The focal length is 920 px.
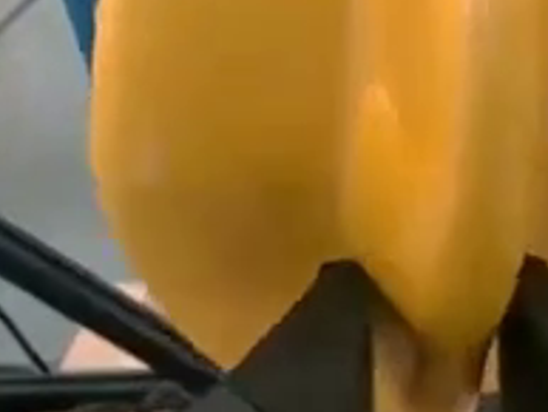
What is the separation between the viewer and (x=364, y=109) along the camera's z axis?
95 mm

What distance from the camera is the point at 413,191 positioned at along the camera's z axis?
0.091 metres

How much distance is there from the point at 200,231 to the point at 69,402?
1.782 feet

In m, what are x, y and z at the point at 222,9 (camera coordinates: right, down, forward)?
(-0.005, -0.021, 0.095)

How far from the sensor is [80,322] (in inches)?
20.79

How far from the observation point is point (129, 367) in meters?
0.663

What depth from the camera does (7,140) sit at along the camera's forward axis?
2.745m

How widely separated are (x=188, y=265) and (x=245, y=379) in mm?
39

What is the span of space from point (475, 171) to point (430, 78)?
1.0 cm

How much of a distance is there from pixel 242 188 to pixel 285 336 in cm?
2.6

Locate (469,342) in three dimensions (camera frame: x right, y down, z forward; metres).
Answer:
(0.020, 0.014, 0.094)

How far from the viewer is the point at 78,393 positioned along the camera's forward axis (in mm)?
618

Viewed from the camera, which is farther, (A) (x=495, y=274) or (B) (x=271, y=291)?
(B) (x=271, y=291)

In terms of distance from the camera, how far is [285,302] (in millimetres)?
111

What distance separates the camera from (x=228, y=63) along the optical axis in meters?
0.097

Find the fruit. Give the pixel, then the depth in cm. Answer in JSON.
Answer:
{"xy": [427, 350], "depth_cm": 9.6}
